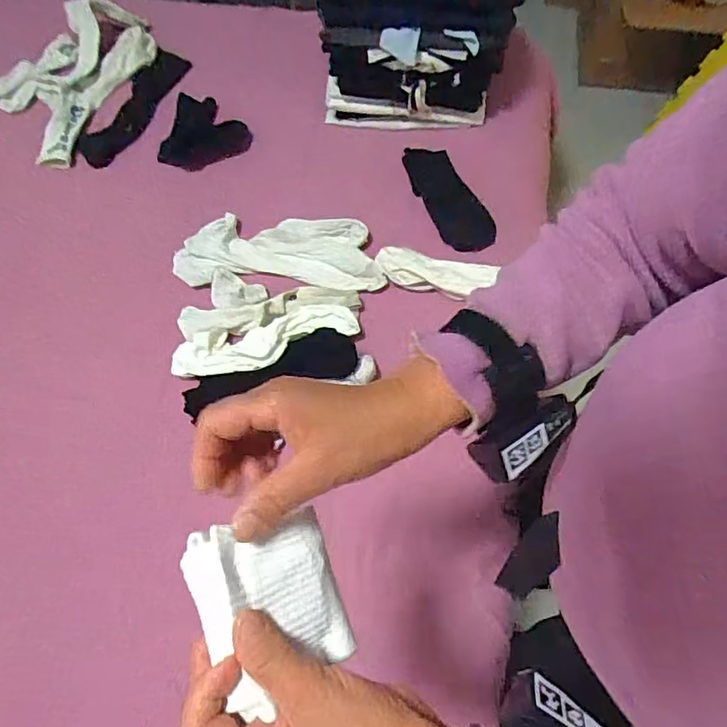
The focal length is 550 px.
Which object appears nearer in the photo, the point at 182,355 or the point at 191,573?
the point at 191,573

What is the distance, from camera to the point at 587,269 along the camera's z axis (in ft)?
1.07

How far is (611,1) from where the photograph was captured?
1.30m

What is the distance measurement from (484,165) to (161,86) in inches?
24.16

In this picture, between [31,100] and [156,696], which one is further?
[31,100]

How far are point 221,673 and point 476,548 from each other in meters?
0.48

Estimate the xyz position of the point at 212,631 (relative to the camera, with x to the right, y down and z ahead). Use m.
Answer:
(-0.079, 0.141, 0.290)

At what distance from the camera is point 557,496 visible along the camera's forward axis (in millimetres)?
393

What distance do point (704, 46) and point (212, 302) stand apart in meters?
1.36

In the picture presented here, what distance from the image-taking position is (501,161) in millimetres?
1056

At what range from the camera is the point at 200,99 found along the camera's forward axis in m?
0.97

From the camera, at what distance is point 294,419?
30.1 centimetres

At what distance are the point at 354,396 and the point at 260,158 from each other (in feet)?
2.67

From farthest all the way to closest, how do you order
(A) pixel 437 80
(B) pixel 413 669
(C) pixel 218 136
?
(C) pixel 218 136, (A) pixel 437 80, (B) pixel 413 669

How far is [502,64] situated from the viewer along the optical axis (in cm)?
87.3

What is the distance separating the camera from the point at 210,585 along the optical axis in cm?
29.4

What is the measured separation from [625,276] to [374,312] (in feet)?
1.74

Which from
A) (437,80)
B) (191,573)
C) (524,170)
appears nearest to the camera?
(191,573)

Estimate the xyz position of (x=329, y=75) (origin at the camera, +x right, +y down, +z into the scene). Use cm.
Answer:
(-5.5, -46.3, 88.7)

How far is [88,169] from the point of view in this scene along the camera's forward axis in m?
0.95

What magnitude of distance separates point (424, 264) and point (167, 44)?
663 mm

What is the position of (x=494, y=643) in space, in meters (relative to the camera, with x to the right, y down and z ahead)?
(0.156, 0.334, 0.656)

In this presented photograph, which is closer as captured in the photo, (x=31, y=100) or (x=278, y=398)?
(x=278, y=398)
